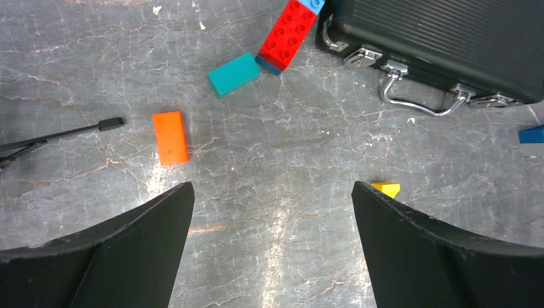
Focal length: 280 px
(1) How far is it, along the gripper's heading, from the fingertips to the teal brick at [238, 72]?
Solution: approximately 16.6 centimeters
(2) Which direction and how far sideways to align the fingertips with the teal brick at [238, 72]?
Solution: 3.6 centimeters left
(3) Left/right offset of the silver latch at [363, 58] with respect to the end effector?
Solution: 9.7 centimeters right
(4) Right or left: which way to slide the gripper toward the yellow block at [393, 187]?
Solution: right
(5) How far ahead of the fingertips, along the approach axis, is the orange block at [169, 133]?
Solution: approximately 10.7 centimeters
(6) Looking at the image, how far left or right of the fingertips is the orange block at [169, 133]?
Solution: 10.1 centimeters left
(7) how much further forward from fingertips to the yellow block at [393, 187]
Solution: approximately 10.0 centimeters
